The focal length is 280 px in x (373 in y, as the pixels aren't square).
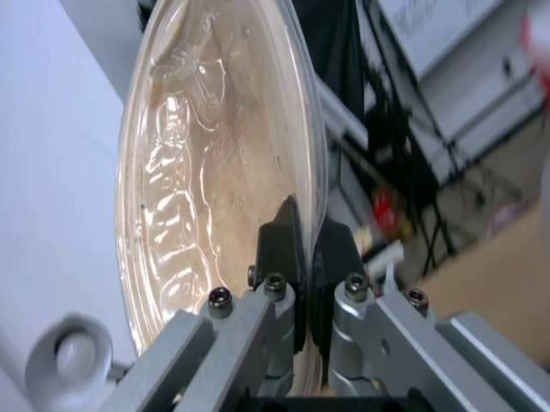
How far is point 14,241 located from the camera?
87.2 cm

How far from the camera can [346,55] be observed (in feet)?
3.791

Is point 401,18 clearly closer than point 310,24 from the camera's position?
No

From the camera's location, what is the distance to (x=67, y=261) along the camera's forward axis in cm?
84.3

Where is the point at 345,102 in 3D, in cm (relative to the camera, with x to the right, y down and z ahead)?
(29.6, -32.5, 116.3)

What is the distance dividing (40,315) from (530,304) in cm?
129.3

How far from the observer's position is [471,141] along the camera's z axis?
7.596 feet

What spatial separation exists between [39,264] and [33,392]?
20.69 inches

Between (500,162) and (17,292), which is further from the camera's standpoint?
(500,162)

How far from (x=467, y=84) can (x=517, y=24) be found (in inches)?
17.18

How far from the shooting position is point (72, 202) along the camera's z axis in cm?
79.3

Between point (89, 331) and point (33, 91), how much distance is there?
555 mm

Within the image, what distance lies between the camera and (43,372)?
490 millimetres

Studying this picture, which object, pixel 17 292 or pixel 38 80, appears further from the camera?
pixel 17 292

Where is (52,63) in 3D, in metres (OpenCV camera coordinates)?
(-0.580, -0.278, 0.719)

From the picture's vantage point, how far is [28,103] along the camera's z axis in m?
0.758

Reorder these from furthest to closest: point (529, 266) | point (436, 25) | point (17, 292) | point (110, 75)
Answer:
point (436, 25) > point (17, 292) > point (110, 75) > point (529, 266)

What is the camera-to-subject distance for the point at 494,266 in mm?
530

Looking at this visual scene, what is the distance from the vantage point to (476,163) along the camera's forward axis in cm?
232.1

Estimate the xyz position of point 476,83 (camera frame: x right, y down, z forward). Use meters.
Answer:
(1.631, -0.736, 2.215)

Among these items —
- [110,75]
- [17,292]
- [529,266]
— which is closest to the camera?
[529,266]

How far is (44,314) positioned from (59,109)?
531 millimetres

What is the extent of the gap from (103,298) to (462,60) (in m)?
2.657
